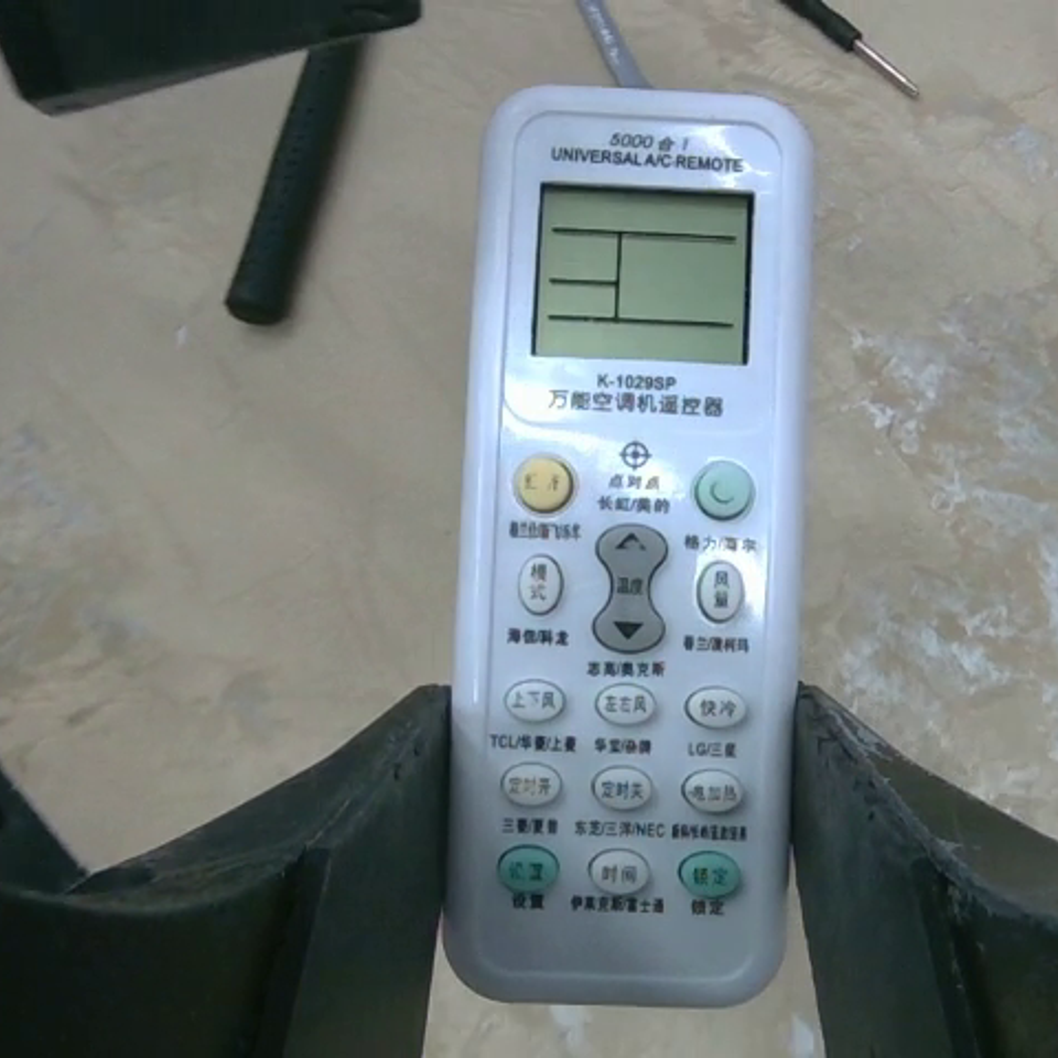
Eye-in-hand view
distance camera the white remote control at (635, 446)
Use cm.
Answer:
Somewhere near 13.3 cm.
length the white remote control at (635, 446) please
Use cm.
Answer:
Looks like 12.8 cm.
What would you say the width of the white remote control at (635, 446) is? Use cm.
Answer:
Around 4.7 cm, I'd say.
